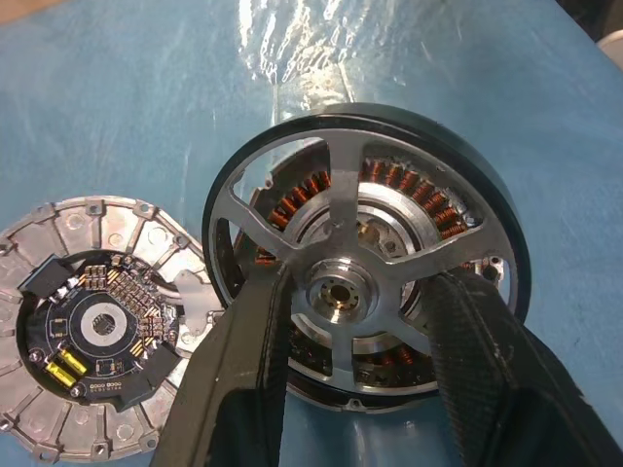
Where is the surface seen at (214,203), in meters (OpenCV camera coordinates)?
(-0.027, -0.009, 0.104)

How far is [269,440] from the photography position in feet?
0.229

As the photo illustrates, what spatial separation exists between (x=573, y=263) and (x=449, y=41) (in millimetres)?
156

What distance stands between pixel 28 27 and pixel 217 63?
0.934 feet

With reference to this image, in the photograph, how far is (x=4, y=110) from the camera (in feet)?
1.118

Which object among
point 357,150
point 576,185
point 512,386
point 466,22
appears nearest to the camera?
point 512,386

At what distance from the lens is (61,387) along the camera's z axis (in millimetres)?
134

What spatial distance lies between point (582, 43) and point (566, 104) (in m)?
0.048

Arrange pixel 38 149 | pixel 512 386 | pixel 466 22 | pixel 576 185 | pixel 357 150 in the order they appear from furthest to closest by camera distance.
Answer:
pixel 38 149, pixel 466 22, pixel 576 185, pixel 357 150, pixel 512 386

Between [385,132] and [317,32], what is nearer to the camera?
[385,132]

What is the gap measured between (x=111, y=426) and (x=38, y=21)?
1.536 feet

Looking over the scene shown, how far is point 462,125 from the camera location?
0.204m

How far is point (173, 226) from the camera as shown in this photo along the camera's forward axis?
0.481 feet

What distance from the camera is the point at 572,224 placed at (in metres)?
0.167

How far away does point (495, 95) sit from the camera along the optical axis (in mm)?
208

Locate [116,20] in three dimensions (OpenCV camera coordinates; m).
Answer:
(-0.189, -0.208, 0.361)

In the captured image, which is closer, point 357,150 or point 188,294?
point 357,150

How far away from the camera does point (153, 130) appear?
27.0 cm

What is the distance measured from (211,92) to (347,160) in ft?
0.724

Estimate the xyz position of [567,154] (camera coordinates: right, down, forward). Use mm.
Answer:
(122, -40, 182)

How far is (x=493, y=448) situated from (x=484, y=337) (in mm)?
19

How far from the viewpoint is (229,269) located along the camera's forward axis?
13.0 centimetres

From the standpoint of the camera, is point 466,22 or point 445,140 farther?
point 466,22
